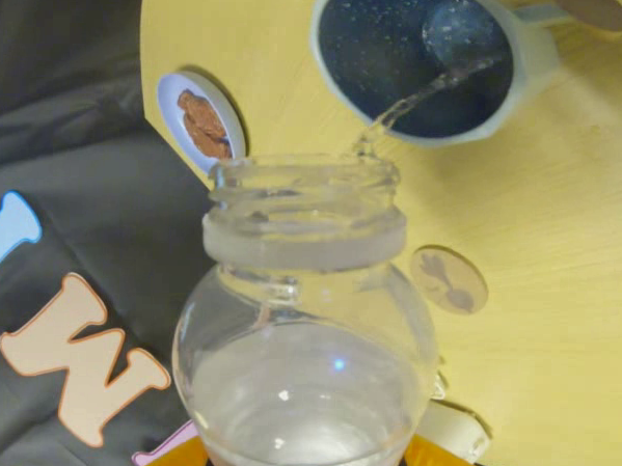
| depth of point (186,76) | 37.3 centimeters |
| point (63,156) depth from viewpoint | 66.2 centimeters |
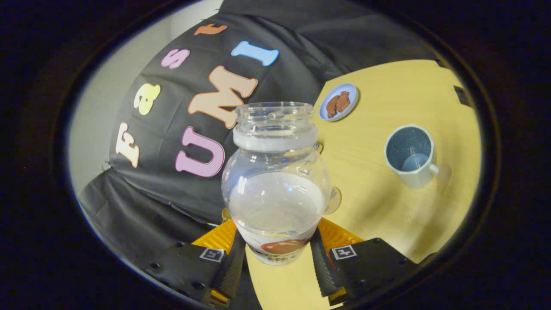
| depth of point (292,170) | 7.0 centimeters |
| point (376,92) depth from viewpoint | 33.7 centimeters |
